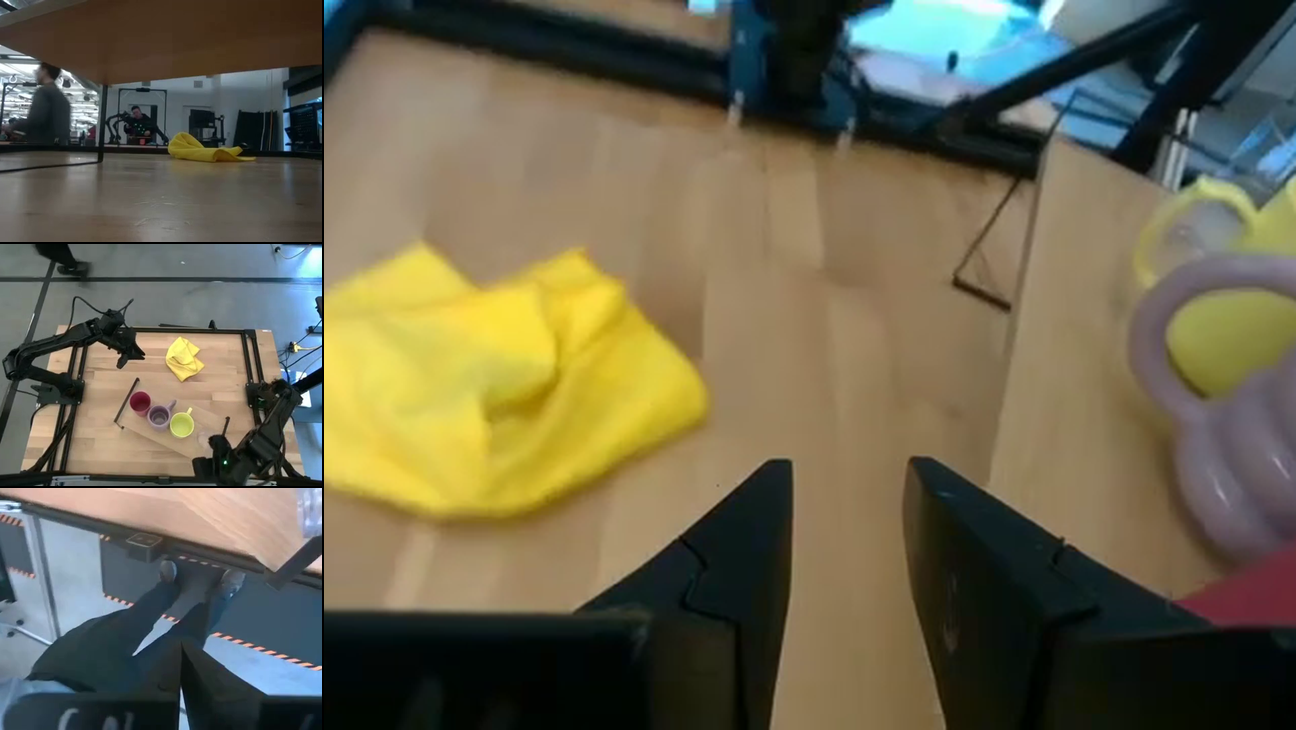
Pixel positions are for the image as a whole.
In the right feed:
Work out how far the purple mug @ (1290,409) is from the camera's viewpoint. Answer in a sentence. Looking through the camera, the purple mug @ (1290,409) is about 0.231 m away.
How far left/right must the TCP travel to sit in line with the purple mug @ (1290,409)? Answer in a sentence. Relative to the jaws, the side-to-side position of the purple mug @ (1290,409) is 0.168 m to the right.
